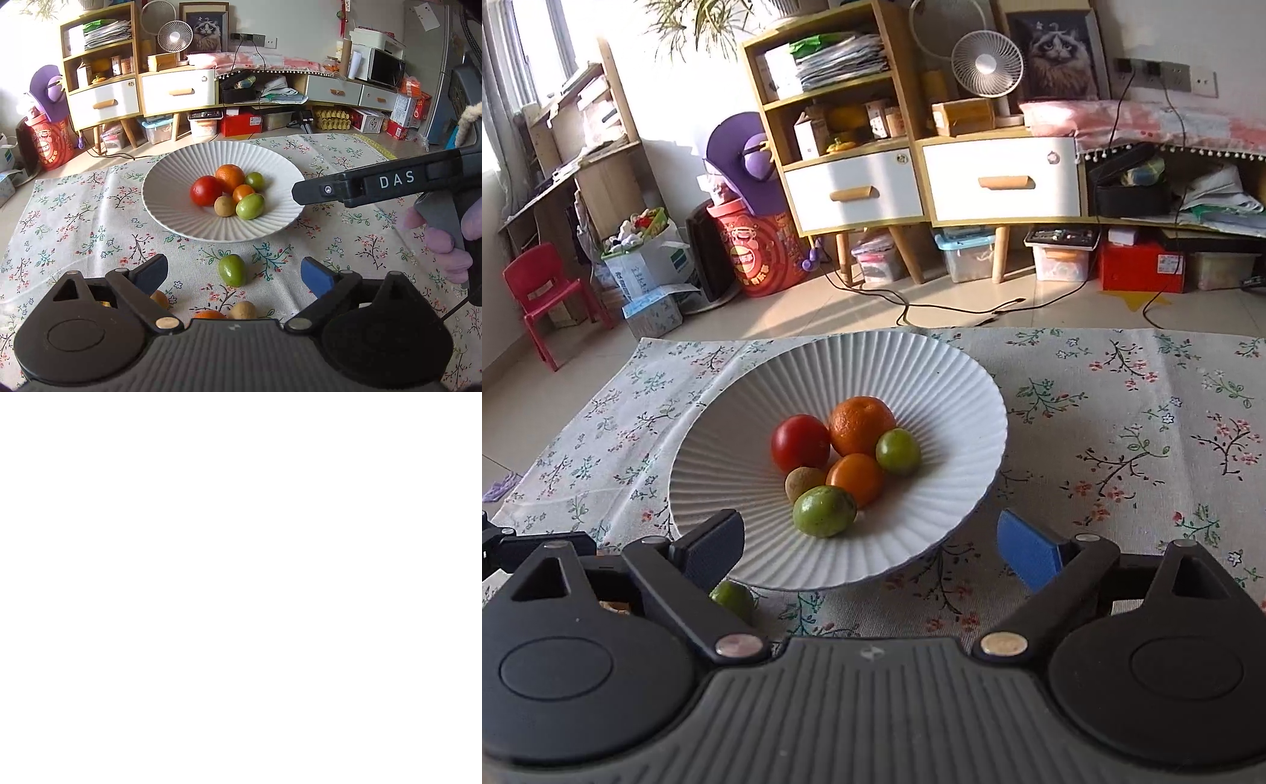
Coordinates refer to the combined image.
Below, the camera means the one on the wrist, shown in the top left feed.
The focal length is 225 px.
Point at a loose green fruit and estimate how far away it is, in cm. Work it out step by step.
Position in the image: (232, 270)
Edge pixels: (227, 255), (238, 287)
Size in pixels = √((238 − 227)² + (287 − 255)²) = 34 px
Actual size ≈ 3.3 cm
Depth = focal length × actual size / size in pixels = 225 × 3.3 / 34 = 21.8 cm
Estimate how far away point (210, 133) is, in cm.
118.5
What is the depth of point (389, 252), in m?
0.233
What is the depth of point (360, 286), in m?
0.082
